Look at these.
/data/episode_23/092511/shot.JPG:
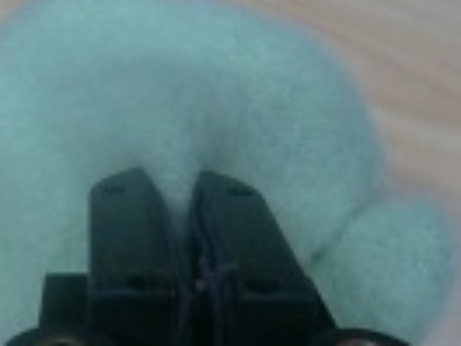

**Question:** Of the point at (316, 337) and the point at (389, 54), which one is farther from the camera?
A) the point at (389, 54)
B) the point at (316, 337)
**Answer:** A) the point at (389, 54)

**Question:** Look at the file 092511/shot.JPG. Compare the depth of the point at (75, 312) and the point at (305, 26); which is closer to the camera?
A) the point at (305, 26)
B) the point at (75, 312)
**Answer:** B) the point at (75, 312)

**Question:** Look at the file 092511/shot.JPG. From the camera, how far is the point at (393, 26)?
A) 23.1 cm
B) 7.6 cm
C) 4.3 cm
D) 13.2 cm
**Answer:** A) 23.1 cm

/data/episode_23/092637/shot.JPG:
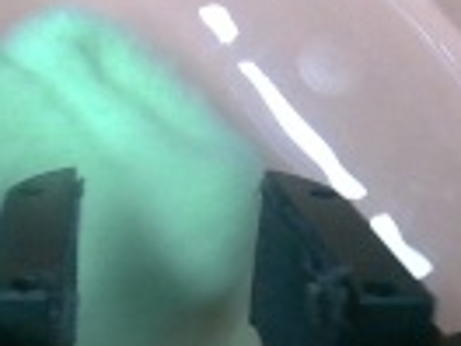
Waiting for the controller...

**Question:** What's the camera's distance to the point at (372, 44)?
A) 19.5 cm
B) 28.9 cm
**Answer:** A) 19.5 cm

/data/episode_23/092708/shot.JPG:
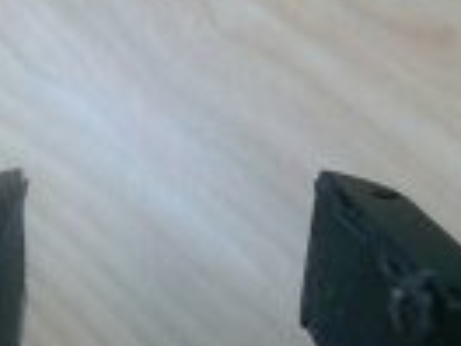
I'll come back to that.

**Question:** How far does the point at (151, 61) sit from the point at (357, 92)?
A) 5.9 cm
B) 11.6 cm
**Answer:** A) 5.9 cm

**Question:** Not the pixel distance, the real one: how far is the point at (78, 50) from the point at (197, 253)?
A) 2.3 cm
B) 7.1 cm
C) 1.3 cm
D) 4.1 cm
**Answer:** B) 7.1 cm

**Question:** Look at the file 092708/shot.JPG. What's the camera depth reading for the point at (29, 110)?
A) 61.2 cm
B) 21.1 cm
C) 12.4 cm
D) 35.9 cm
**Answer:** B) 21.1 cm

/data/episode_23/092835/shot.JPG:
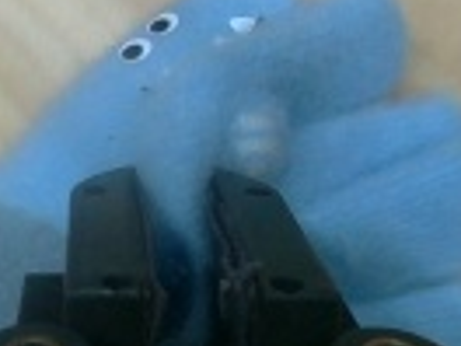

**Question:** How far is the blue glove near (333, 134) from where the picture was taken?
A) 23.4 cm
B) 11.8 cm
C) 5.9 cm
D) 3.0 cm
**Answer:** B) 11.8 cm

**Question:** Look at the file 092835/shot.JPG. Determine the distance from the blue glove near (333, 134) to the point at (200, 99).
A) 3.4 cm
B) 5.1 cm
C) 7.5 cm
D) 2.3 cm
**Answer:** D) 2.3 cm

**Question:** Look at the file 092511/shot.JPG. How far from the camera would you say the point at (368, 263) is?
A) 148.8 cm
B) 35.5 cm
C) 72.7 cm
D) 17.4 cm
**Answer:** D) 17.4 cm

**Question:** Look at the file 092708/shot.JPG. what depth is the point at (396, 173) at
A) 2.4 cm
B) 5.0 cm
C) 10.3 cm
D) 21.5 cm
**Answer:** D) 21.5 cm

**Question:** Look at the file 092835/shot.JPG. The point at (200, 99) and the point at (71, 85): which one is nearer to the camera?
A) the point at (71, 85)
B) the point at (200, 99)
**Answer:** B) the point at (200, 99)

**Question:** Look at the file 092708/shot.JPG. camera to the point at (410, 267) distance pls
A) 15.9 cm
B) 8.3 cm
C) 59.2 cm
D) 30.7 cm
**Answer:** B) 8.3 cm

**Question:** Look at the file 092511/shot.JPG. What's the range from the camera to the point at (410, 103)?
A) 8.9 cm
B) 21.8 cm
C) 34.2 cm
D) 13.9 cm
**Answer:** B) 21.8 cm

